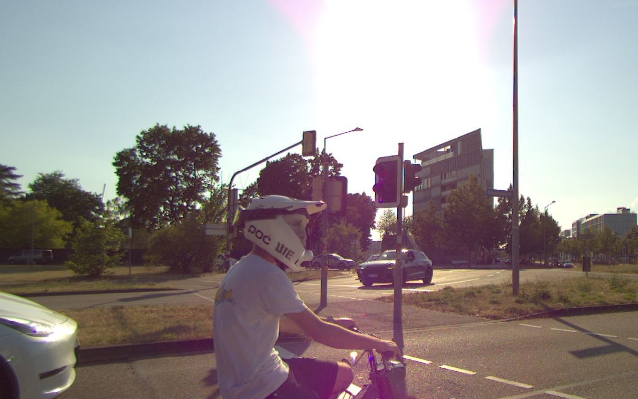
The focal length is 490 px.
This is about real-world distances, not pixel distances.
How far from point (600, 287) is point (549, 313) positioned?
5361 mm

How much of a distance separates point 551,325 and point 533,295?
139 inches

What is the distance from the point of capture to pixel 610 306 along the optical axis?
36.0ft

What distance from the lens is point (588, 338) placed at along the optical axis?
285 inches

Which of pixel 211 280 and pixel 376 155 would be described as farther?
pixel 376 155

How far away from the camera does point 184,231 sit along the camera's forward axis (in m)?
32.6

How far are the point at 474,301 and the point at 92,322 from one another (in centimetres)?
820

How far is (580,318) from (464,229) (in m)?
63.1

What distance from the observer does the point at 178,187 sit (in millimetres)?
80532

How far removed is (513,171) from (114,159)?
69336mm

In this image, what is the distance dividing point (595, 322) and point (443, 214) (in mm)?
62715

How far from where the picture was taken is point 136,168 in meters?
72.8

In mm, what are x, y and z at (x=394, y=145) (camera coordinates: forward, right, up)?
(9916, 1548, 1054)

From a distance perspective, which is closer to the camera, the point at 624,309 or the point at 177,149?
the point at 624,309

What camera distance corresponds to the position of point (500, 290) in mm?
13453

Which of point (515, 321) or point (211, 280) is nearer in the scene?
point (211, 280)

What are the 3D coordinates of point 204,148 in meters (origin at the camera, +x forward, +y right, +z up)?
(73.35, -16.26, 6.82)

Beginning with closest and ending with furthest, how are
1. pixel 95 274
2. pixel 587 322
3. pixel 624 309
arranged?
pixel 587 322
pixel 624 309
pixel 95 274

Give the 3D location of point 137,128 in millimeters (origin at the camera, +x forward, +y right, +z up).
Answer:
(76149, -26315, 9775)

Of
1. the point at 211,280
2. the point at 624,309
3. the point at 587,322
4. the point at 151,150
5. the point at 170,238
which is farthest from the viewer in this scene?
the point at 151,150

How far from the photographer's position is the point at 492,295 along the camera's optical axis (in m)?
12.1

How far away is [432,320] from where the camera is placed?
9197mm

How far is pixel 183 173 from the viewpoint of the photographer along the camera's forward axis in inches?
2797
